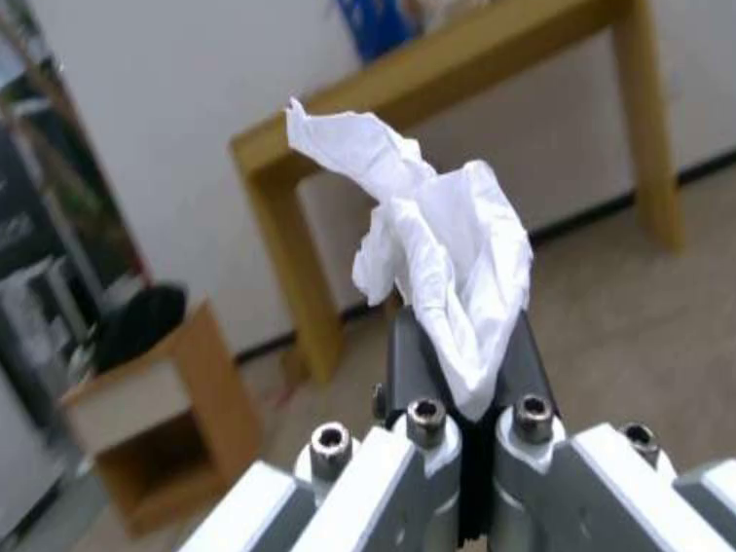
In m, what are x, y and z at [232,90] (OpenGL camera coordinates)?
(-0.520, 0.540, -1.898)

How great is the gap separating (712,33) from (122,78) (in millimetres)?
2183

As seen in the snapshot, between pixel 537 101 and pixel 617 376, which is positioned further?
pixel 537 101

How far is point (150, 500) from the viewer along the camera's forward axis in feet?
4.755

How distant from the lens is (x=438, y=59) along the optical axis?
4.291 ft

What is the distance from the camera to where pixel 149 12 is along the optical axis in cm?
187.0

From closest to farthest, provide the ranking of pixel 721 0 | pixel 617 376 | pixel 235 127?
pixel 617 376
pixel 721 0
pixel 235 127

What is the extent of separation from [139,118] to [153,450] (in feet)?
3.397

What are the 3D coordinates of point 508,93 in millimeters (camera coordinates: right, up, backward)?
(513, 495, -1694)

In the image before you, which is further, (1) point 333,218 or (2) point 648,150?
(1) point 333,218

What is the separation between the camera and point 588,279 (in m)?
1.497

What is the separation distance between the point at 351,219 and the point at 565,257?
2.735 ft

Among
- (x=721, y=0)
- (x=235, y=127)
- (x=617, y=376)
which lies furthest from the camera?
(x=235, y=127)

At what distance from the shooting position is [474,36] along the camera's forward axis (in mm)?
1274

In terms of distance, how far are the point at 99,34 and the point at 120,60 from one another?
0.322 feet

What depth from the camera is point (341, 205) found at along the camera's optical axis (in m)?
1.930

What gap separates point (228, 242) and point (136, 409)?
82.8 cm

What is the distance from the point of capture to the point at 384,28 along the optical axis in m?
1.393

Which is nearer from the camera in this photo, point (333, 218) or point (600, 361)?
point (600, 361)

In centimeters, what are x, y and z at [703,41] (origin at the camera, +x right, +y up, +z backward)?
(115.3, 60.6, -154.6)

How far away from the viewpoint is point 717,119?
1.606m

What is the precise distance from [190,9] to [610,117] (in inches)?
62.19

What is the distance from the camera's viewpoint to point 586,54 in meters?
1.611
